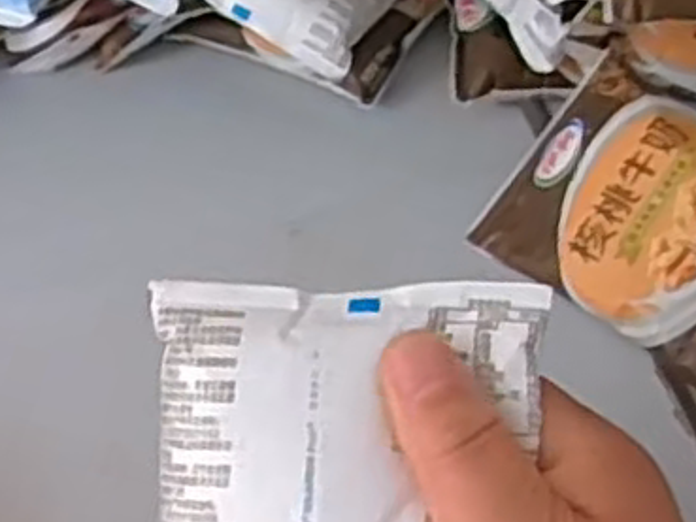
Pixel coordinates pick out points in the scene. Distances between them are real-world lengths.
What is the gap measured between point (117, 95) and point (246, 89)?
6.4cm

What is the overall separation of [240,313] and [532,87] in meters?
0.264

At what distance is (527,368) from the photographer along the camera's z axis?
0.298 m

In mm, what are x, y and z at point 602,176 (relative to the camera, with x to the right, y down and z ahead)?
(98, -33, 452)

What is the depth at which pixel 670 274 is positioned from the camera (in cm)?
42.6

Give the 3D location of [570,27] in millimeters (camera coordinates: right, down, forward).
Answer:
(89, -94, 471)

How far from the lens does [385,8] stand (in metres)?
0.546

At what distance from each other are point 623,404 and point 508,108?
0.536 feet

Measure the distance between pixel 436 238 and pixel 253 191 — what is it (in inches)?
3.67

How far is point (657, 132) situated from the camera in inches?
17.52

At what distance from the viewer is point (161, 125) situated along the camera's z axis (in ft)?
1.911

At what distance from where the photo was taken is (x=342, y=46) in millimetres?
523

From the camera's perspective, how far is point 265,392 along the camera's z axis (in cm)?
29.8

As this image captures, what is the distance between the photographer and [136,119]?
0.587 metres

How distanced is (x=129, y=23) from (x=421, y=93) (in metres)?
0.143

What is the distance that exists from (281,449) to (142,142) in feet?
1.023

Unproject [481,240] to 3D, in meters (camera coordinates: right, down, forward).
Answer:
(0.054, -0.008, 0.480)

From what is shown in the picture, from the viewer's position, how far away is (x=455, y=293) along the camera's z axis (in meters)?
0.309
